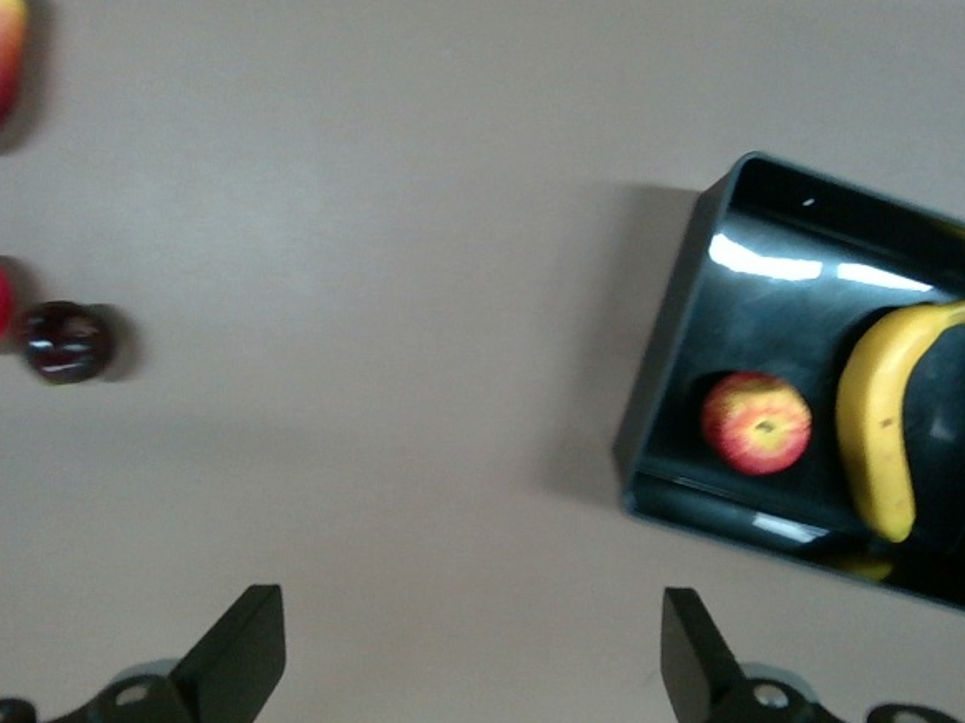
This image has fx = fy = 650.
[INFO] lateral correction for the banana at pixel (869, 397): right
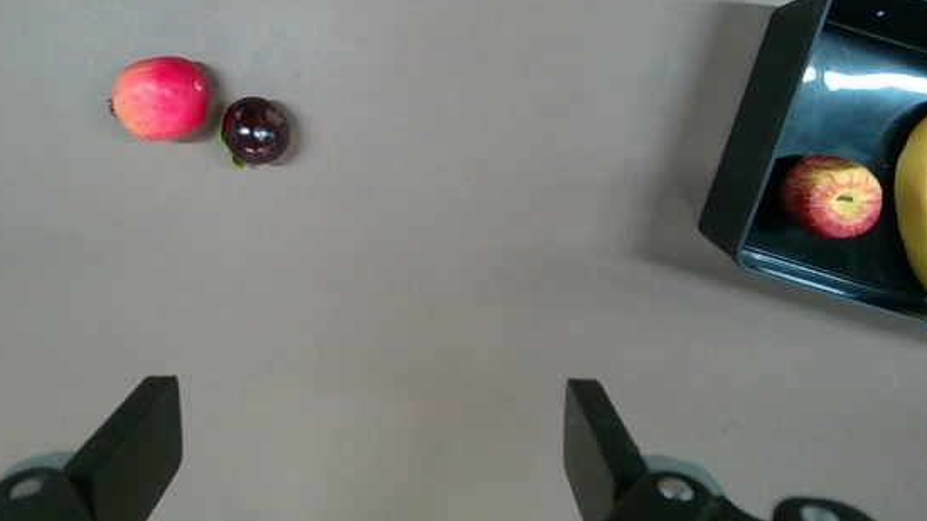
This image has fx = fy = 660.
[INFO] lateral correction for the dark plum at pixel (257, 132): left
